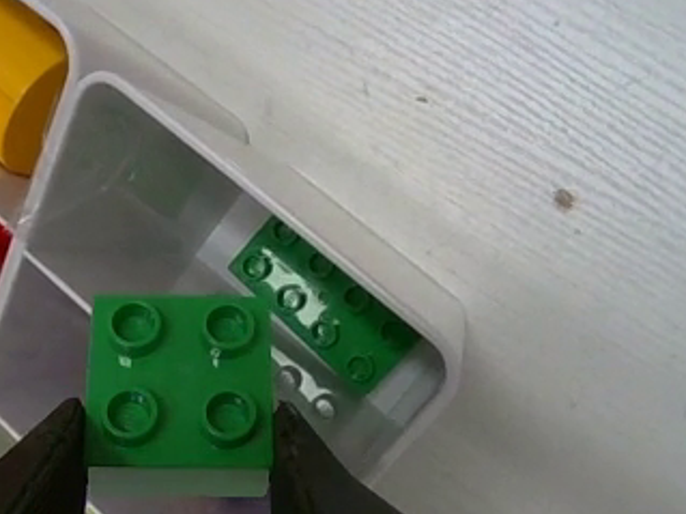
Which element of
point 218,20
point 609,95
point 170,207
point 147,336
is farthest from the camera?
point 218,20

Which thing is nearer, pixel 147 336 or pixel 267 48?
pixel 147 336

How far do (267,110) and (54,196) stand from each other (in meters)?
0.124

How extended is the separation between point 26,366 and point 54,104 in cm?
7.6

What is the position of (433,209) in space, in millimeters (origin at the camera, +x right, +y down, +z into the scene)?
(29, -15, 289)

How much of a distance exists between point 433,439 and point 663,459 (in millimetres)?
71

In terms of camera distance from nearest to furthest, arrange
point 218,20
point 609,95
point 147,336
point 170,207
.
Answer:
point 147,336, point 170,207, point 609,95, point 218,20

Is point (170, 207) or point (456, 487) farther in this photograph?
point (456, 487)

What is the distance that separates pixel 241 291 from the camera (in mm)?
291

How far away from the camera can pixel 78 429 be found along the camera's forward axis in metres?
0.124

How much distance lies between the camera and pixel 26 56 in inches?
8.35

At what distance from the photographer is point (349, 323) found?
0.903 feet

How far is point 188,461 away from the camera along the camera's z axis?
13.0 centimetres

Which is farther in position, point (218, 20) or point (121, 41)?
point (218, 20)

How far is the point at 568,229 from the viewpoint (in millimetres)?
281

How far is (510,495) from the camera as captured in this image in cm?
28.4

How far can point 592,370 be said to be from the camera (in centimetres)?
28.0

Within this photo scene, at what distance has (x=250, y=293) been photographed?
0.956ft

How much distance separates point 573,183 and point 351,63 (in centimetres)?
8.2

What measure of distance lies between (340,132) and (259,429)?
174mm

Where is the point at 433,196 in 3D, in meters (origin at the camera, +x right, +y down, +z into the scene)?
(0.029, -0.019, 0.289)

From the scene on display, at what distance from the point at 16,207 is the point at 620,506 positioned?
207 mm

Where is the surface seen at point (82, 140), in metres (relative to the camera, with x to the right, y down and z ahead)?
(-0.057, -0.026, 0.181)
